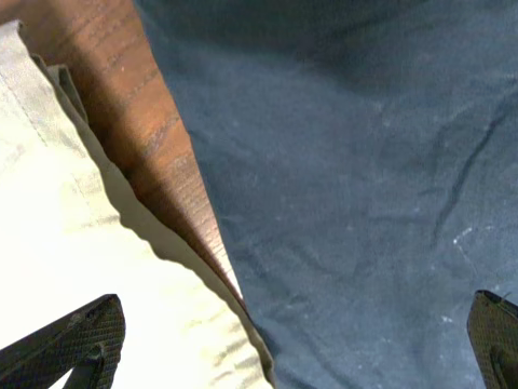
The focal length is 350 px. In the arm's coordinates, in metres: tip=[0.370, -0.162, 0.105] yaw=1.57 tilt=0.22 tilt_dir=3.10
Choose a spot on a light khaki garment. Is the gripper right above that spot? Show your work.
Light khaki garment: pixel (51, 250)
Where the gripper would land: (292, 213)
Gap right in the picture ≈ -0.149 m
Gap up in the picture ≈ -0.026 m
Picture right, in the arm's axes = (cos(yaw), sin(yaw)) = (cos(1.57), sin(1.57)) = (0.001, 1.000)
Picture up, in the arm's axes = (-sin(yaw), cos(yaw)) = (-1.000, 0.001)
Move = gap right × picture right + gap up × picture up = -0.149 × (0.001, 1.000) + (-0.026) × (-1.000, 0.001) = (0.026, -0.149) m
New position = tip + move = (0.370, -0.162) + (0.026, -0.149) = (0.396, -0.311) m
Length of the move = √(0.026² + (-0.149)²) = 0.151 m
Lined up (within 0.02 m)? 0.151 ≥ 0.02, so no
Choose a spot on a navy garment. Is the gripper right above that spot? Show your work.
Navy garment: pixel (416, 129)
Where the gripper would land: (292, 213)
Gap right in the picture ≈ 0.059 m
Gap up in the picture ≈ 0.049 m
Picture right, in the arm's axes = (cos(yaw), sin(yaw)) = (cos(1.57), sin(1.57)) = (0.001, 1.000)
Picture up, in the arm's axes = (-sin(yaw), cos(yaw)) = (-1.000, 0.001)
Move = gap right × picture right + gap up × picture up = 0.059 × (0.001, 1.000) + 0.049 × (-1.000, 0.001) = (-0.049, 0.059) m
New position = tip + move = (0.370, -0.162) + (-0.049, 0.059) = (0.321, -0.103) m
Length of the move = √((-0.049)² + 0.059²) = 0.077 m
Lined up (within 0.02 m)? 0.077 ≥ 0.02, so no
